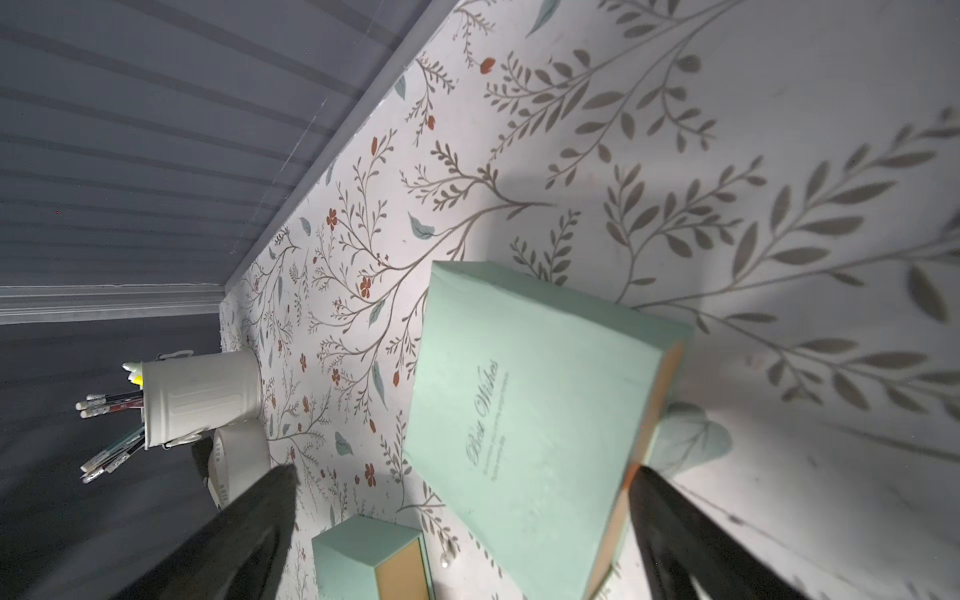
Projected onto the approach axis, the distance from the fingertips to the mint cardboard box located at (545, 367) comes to two centimetres.
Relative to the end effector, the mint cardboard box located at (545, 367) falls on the right.
